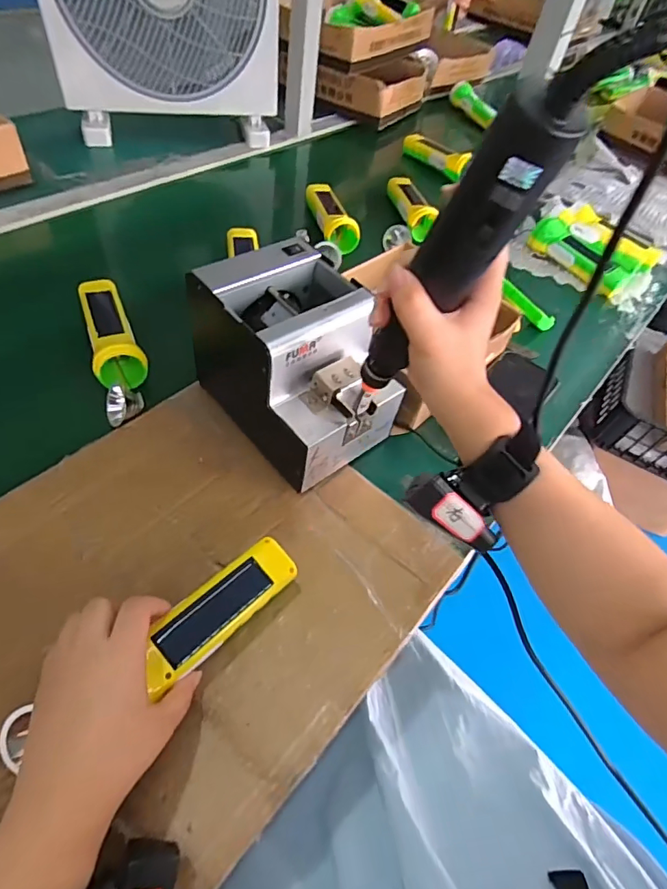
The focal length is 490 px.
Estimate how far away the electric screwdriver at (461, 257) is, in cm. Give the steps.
Opposite edges: (549, 112), (363, 391)
Actual size across the line of sight ≈ 22.3 cm
Apparent size = √((549 − 363)² + (391 − 112)²) = 335 px
Depth = focal length × actual size ÷ apparent size = 490 × 22.3 ÷ 335 = 32.6 cm
